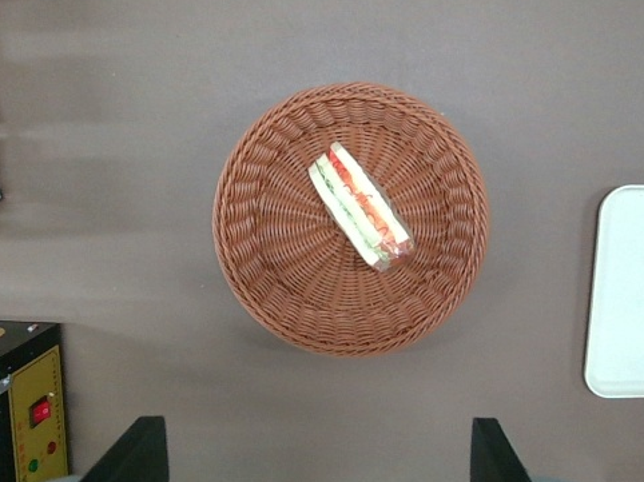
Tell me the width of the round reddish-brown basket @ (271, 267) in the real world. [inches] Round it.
11 inches.
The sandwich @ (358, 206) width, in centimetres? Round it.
5 centimetres.
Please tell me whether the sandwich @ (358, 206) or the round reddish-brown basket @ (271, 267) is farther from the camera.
The round reddish-brown basket.
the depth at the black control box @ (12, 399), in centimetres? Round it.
53 centimetres.
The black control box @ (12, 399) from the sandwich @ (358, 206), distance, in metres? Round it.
0.41 metres.
